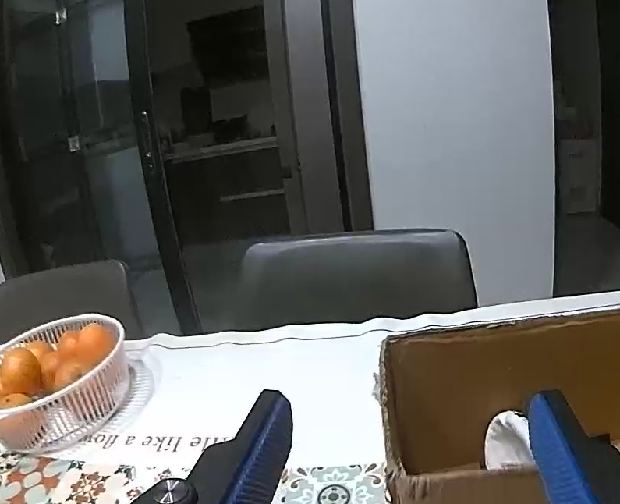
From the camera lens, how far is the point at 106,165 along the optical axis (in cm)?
168.4

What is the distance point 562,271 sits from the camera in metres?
2.408

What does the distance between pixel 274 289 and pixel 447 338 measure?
0.448 metres

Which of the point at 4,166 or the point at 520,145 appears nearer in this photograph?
the point at 520,145

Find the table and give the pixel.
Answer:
[337, 346]

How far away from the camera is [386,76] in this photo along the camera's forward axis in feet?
4.390

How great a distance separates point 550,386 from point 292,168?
147.3 cm

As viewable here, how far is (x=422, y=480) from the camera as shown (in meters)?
0.205

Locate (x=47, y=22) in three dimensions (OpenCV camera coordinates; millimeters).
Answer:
(-1073, -882, 1521)

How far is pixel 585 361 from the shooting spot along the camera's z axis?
1.071 ft

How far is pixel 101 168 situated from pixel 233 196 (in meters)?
1.839

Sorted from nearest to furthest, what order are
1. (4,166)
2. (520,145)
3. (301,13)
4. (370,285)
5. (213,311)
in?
(370,285) < (520,145) < (301,13) < (4,166) < (213,311)

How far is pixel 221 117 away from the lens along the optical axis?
3.672 m

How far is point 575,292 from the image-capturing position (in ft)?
7.036

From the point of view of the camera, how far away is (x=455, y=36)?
1.267 meters

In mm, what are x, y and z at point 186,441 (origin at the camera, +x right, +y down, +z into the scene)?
(-145, 206, 497)

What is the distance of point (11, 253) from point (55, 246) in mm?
218

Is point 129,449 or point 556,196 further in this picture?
point 556,196
